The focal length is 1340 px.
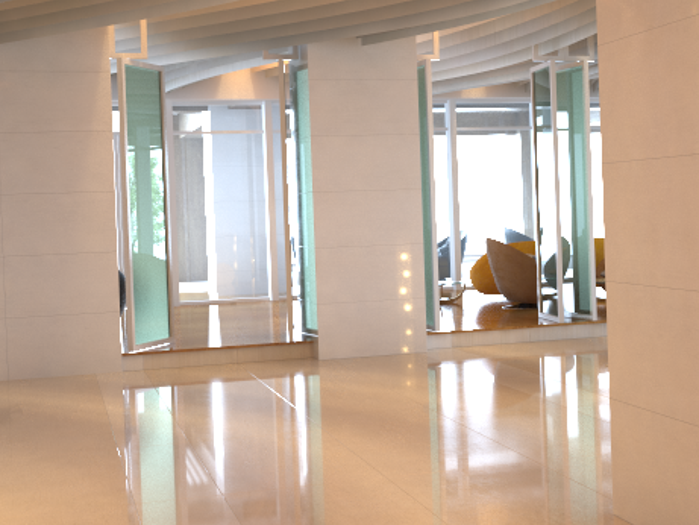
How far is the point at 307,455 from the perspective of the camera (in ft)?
30.8

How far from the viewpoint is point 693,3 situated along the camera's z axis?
5.88 meters

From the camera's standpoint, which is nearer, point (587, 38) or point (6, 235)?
point (6, 235)

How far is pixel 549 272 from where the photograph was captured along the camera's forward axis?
653 inches

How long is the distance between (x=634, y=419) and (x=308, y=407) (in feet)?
17.2

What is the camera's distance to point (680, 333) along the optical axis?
6.19 meters

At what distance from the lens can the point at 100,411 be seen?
12102mm

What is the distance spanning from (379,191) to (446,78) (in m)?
4.57

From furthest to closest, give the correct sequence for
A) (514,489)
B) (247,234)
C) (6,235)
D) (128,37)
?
(247,234)
(128,37)
(6,235)
(514,489)

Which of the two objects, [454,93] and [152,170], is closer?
[152,170]

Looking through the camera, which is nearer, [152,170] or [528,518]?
[528,518]

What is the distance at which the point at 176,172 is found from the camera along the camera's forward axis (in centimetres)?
2252

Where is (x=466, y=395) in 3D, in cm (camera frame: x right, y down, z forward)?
(103, 117, 1188)

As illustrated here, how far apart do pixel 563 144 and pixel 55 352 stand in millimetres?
6535

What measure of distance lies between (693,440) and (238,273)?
17019 mm

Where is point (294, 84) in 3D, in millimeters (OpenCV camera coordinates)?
(-626, -2090, 15977)

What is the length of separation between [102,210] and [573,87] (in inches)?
229

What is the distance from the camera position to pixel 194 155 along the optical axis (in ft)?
74.0

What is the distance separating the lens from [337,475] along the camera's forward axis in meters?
8.64

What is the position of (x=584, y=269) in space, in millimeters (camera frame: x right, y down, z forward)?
(2890, 89, 16419)

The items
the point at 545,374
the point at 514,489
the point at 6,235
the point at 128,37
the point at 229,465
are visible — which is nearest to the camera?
the point at 514,489

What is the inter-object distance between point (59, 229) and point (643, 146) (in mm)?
9552

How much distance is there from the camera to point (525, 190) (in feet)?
78.0
